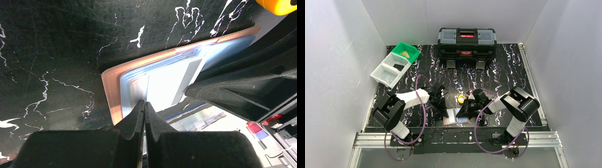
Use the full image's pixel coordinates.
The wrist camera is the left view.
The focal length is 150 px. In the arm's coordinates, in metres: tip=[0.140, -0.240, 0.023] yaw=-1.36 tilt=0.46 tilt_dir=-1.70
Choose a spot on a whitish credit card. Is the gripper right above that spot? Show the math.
Whitish credit card: pixel (168, 88)
Where the gripper would land: (138, 93)
Gap right in the image ≈ 0.027 m
Gap up in the image ≈ 0.011 m
Image right, in the arm's axes = (cos(yaw), sin(yaw)) = (cos(-1.36), sin(-1.36)) = (0.209, -0.978)
Image up, in the arm's axes = (-sin(yaw), cos(yaw)) = (0.978, 0.209)
Move = gap right × image right + gap up × image up = 0.027 × (0.209, -0.978) + 0.011 × (0.978, 0.209) = (0.016, -0.024) m
Goal = tip + move = (0.140, -0.240) + (0.016, -0.024) = (0.156, -0.264) m
Distance to move = √(0.016² + (-0.024)²) = 0.029 m
Lined up (within 0.02 m)? 0.029 ≥ 0.02, so no
